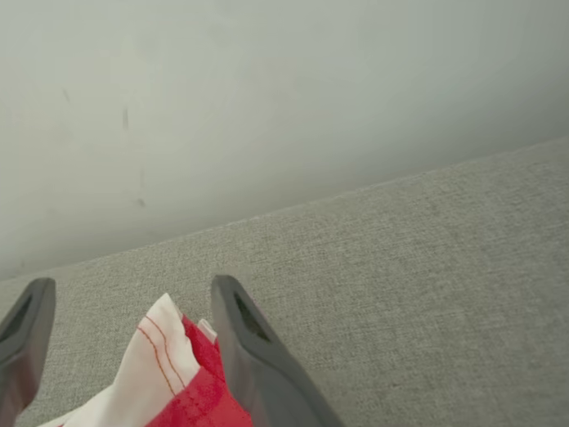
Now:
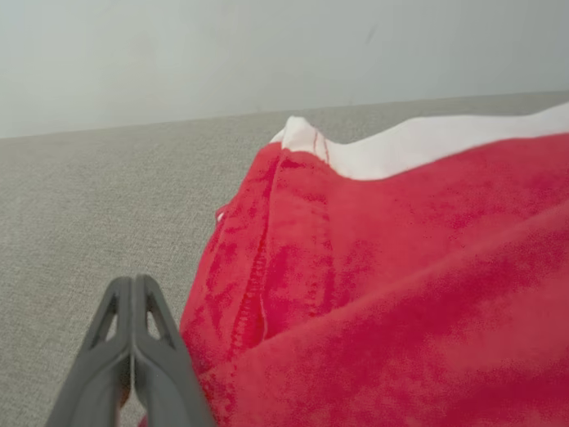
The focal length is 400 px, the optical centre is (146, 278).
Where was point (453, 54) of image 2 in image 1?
[236, 122]
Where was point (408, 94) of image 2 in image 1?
[208, 172]
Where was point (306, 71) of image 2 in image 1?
[86, 178]
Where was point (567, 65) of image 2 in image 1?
[370, 99]
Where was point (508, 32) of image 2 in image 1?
[288, 83]
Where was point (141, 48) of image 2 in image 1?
out of view
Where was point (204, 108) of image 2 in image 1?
out of view
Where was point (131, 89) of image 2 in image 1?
out of view
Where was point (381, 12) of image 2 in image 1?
[133, 101]
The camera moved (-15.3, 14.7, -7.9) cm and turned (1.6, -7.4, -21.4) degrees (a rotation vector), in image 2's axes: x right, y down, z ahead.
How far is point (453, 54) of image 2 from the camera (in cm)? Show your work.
Match in image 1: (236, 122)
Lens distortion: too large to triangulate
Depth ≈ 37.6 cm
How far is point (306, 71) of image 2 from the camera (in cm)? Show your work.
Match in image 1: (86, 178)
Lens distortion: small
With the camera's turn undone = (86, 178) rotated by (-1.6, 7.4, 21.4) degrees = (175, 185)
Parallax in x = 175 − 306 = -131 px
Pixels from centre = 175 − 146 = 29 px
Depth = (focal length × move right − pixels from centre × move ahead) / parallax = (400 × (-15.3) − 29 × (-7.9)) / (-131) = (-6120 − (-229.1)) / (-131) = -5890.9 / (-131) = 45.0 cm
